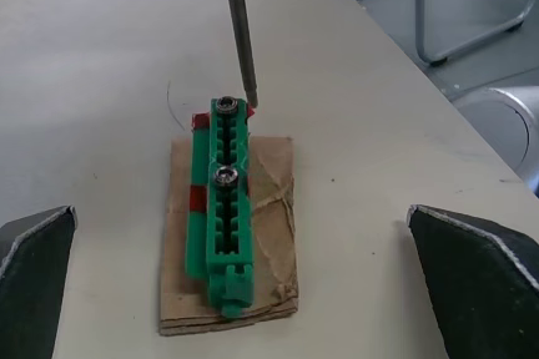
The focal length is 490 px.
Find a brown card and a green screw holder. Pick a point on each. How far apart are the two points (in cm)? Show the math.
Brown card: at (186, 314), depth ≈ 9.5 cm
Green screw holder: at (220, 258), depth ≈ 9.1 cm
Gap in the image plane ≈ 1.3 cm
Depth gap = 9.5 − 9.1 = 0.4 cm
Distance = √(gap in the image plane² + depth gap²) = √(1.3² + 0.4²) = 1.4 cm
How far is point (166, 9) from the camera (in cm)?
17.3
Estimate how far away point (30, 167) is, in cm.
12.7
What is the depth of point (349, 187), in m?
0.113
